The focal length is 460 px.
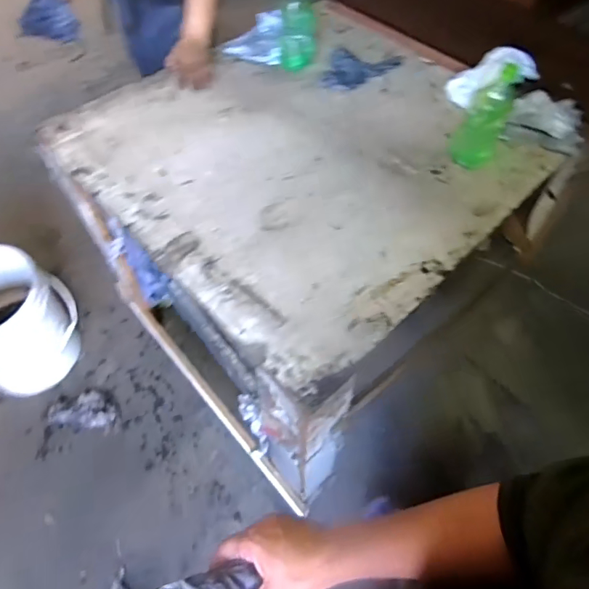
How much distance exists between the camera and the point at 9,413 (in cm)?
145.4

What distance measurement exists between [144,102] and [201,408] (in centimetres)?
90.4

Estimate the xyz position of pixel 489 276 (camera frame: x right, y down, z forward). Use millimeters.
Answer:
(776, -78, 1803)

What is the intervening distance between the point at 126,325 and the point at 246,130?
0.94 meters

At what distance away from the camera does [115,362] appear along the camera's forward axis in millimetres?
1562

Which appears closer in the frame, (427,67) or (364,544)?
(364,544)

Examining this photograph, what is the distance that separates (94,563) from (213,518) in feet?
1.02

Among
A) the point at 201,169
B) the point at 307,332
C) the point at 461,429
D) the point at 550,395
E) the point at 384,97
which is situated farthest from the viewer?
the point at 550,395

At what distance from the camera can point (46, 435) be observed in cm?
143.9

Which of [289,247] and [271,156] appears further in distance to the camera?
[271,156]

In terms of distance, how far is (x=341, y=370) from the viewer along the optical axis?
0.66 metres

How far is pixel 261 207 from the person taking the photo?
801 mm

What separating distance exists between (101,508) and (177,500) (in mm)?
204

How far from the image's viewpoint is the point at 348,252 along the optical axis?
30.16 inches

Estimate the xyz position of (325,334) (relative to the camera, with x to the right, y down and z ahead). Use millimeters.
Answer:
(47, 55, 690)

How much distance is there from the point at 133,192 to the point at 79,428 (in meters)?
0.91

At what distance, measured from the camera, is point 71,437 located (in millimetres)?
1446

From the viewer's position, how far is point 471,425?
58.33 inches

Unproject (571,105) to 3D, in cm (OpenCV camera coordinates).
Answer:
(56.9, -39.0, 89.4)

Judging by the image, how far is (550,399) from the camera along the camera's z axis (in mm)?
1657

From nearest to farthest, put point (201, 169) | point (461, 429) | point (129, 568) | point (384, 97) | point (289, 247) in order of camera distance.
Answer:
point (289, 247) → point (201, 169) → point (384, 97) → point (129, 568) → point (461, 429)

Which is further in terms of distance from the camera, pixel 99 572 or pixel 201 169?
pixel 99 572

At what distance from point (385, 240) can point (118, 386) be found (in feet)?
3.58
